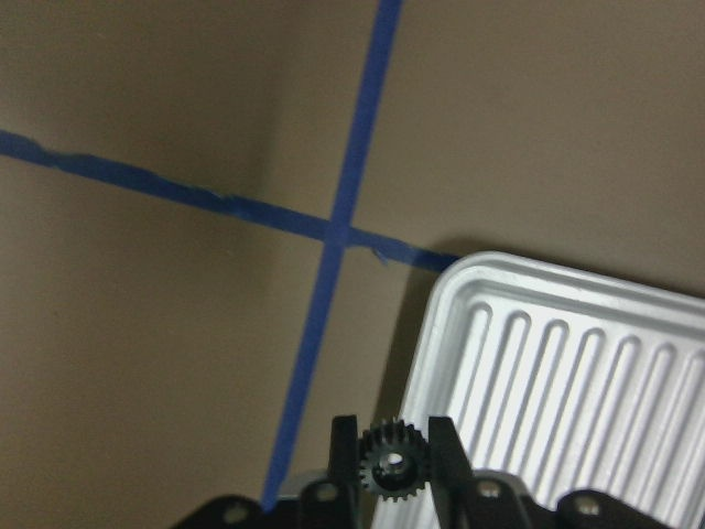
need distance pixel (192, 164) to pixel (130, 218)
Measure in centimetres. 3.5
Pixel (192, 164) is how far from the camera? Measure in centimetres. 21.5
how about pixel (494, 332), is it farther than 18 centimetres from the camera Yes
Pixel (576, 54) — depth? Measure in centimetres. 22.0
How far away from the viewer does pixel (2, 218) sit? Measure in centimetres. 21.3
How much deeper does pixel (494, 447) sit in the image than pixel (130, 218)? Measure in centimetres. 3.4
